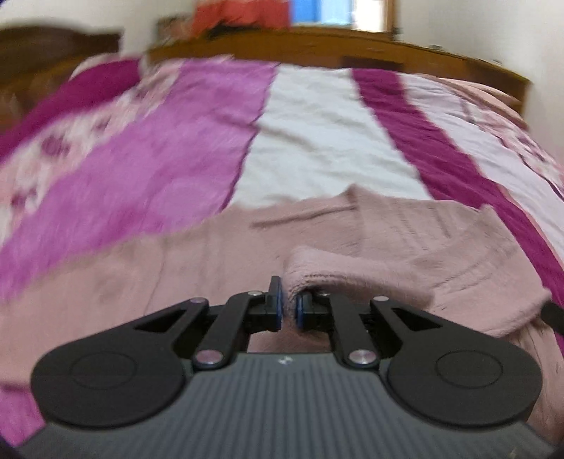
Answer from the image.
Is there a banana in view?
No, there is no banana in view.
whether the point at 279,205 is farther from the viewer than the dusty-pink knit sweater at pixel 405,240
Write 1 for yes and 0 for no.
1
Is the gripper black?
Yes, the gripper is black.
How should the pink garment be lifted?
Pinch a fold of the fabric gently and lift it slowly so it doesn't stretch or snag.
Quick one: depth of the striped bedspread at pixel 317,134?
51.1 centimetres
